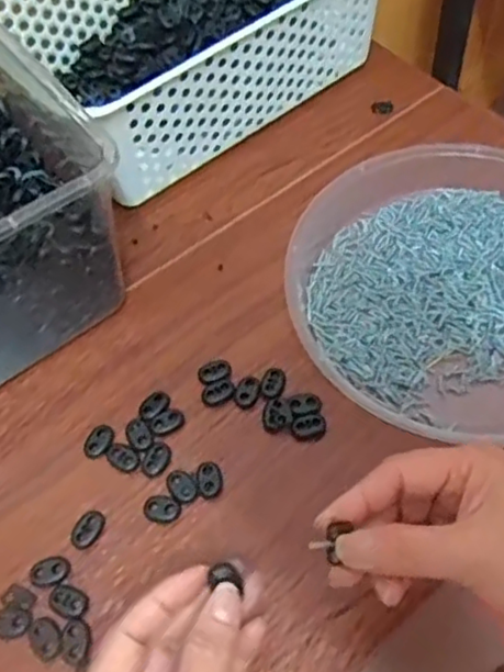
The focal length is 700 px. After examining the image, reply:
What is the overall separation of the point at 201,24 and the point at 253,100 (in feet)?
0.408

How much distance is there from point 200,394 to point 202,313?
6.8 centimetres

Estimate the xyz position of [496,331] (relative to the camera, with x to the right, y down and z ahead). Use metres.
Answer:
(0.163, -0.003, 0.461)

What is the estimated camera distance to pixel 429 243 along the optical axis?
0.501 meters

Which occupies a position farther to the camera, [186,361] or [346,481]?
[186,361]

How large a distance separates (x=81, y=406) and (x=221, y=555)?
5.46 inches

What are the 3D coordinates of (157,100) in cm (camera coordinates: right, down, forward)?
(-6.5, -16.2, 47.7)

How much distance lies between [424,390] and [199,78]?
26.6 centimetres

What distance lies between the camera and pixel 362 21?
56.5cm

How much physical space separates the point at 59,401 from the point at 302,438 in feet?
0.551

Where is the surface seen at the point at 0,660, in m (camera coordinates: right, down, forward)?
(-0.134, 0.173, 0.393)

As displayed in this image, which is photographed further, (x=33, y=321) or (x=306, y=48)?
(x=306, y=48)

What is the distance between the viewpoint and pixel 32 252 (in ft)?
1.350

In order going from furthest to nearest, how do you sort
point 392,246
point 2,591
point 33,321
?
point 392,246
point 33,321
point 2,591

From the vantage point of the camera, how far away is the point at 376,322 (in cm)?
47.4

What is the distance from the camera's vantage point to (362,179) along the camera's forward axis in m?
0.520

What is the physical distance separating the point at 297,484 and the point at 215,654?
0.471 ft

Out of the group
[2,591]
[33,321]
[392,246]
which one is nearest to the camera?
[2,591]

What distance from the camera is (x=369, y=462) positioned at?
431 millimetres

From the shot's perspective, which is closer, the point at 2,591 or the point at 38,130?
the point at 2,591

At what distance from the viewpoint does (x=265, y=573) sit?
412 mm

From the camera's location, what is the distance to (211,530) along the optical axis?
427 millimetres

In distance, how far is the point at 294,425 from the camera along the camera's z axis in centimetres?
44.3
